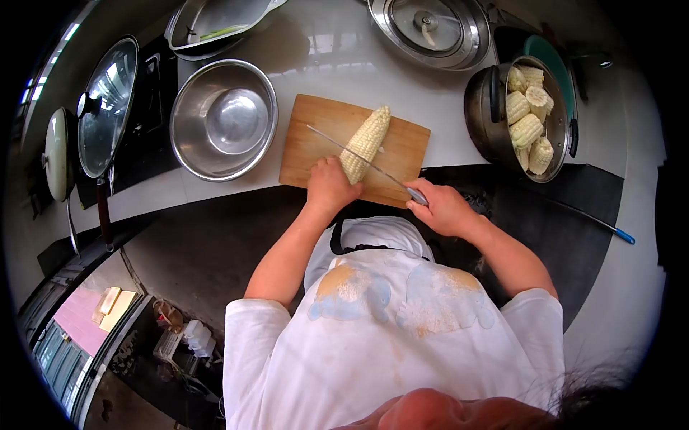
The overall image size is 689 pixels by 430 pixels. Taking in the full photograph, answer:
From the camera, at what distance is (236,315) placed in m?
0.279

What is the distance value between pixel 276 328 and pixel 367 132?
36.6 centimetres

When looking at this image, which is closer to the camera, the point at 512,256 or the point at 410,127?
the point at 512,256

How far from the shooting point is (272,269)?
333 millimetres

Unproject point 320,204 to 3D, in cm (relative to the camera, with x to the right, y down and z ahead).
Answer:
(-2.7, -1.8, 36.0)

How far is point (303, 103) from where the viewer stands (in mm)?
400

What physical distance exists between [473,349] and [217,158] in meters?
0.535

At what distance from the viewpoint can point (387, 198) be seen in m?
0.497

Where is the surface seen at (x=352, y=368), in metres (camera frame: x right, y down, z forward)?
(0.014, 0.143, 0.169)

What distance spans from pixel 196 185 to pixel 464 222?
59.5cm

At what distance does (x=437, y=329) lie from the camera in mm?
197

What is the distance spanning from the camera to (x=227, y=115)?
424 millimetres

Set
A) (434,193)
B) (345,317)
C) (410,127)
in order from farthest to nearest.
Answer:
(410,127) → (434,193) → (345,317)

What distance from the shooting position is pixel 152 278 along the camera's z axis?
1.579 metres

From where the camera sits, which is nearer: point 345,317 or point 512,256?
point 345,317

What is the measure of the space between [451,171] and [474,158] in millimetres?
884

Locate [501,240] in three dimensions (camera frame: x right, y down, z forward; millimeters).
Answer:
(248, 37, 262)

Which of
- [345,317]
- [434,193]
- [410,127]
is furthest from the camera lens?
[410,127]

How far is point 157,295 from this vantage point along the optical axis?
1.595 meters

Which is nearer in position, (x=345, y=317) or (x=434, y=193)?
(x=345, y=317)

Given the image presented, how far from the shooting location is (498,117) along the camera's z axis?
0.924 ft

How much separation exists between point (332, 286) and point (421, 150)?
36.5cm

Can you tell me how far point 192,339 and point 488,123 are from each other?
7.754ft
